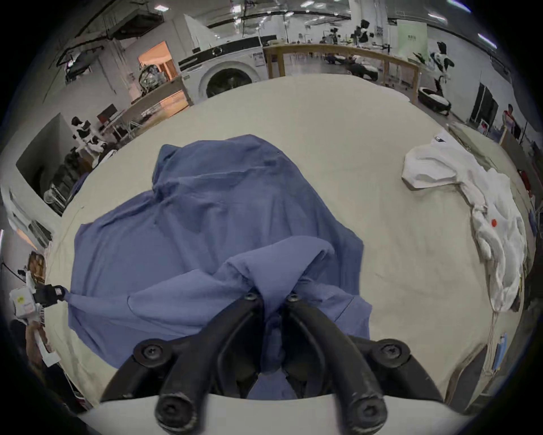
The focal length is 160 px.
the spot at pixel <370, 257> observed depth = 0.137 metres
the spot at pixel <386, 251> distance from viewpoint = 0.135 metres
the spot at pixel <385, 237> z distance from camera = 0.143 metres
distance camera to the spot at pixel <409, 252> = 0.128 metres
